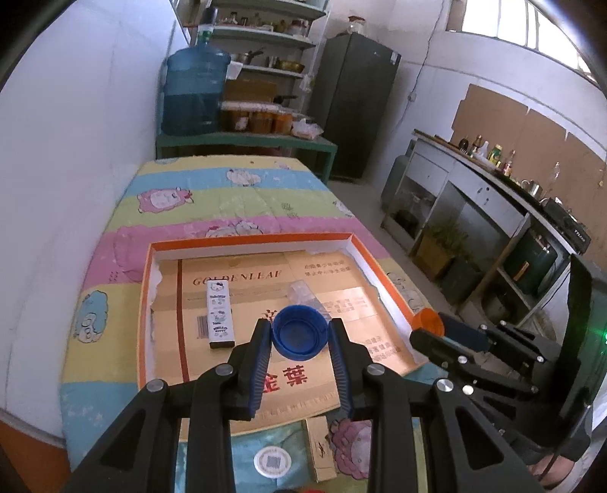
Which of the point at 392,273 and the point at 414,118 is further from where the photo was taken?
the point at 414,118

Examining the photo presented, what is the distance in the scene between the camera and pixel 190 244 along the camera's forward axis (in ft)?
0.89

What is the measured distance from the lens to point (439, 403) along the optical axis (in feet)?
0.17

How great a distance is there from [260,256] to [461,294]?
120.2cm

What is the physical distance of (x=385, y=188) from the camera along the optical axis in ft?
5.81

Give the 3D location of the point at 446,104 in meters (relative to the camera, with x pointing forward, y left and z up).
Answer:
(1.292, -1.207, 1.329)

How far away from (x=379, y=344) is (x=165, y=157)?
0.99 metres

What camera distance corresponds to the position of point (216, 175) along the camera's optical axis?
0.50 m

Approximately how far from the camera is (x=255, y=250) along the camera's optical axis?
1.034 feet

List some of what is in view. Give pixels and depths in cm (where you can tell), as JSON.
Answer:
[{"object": "clear packet", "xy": [304, 294]}, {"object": "white carton", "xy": [219, 315], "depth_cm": 21.8}, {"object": "blue bottle cap", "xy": [300, 332], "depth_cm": 12.2}, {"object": "small box", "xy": [321, 448], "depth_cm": 14.5}, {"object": "orange-rimmed cardboard tray", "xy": [243, 242], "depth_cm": 30.0}, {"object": "white disc", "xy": [272, 461], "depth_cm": 13.3}]

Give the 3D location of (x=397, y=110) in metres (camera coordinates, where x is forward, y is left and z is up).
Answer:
(1.739, -0.927, 1.488)

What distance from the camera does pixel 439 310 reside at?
108.5cm

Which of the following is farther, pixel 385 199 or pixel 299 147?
pixel 385 199

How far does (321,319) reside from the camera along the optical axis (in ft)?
0.40

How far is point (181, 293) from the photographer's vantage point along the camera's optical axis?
0.24 metres

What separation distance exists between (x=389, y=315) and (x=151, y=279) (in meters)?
0.30

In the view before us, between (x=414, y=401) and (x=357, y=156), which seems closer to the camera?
(x=414, y=401)

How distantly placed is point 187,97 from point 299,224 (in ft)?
2.54
